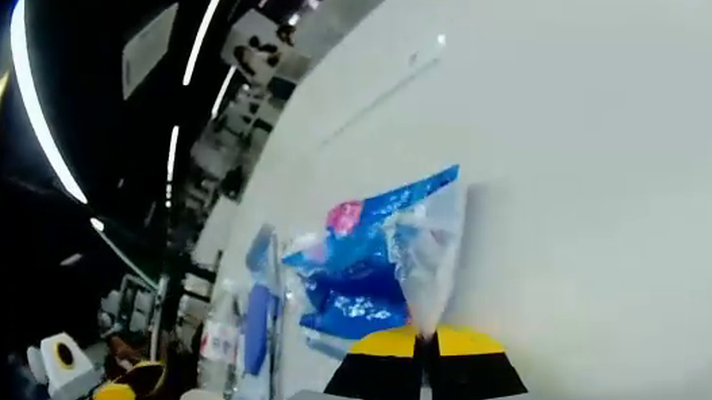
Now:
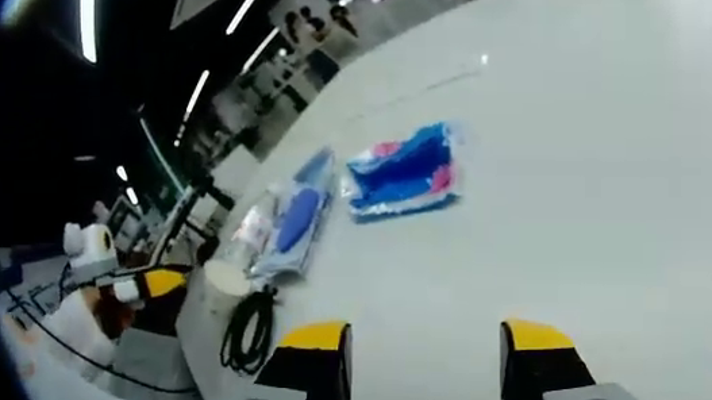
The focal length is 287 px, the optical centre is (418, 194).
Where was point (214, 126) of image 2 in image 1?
[199, 177]
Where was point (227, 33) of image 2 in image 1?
[184, 84]
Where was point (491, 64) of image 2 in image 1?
[448, 44]
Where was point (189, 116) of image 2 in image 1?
[173, 175]
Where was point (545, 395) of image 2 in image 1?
on the gripper
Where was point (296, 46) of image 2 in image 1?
[253, 79]
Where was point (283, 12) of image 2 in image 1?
[231, 49]
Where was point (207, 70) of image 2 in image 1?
[176, 126]
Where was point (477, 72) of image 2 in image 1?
[436, 59]
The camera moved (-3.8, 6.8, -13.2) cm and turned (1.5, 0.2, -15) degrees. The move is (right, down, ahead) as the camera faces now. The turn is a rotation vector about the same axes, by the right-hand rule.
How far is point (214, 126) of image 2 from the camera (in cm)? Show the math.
Same point in image 1: (199, 177)
Lens distortion: too large to triangulate
Depth ~ 392.9 cm
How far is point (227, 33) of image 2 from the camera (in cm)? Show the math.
Same point in image 1: (184, 84)
Lens distortion: too large to triangulate
Depth ~ 329.4 cm
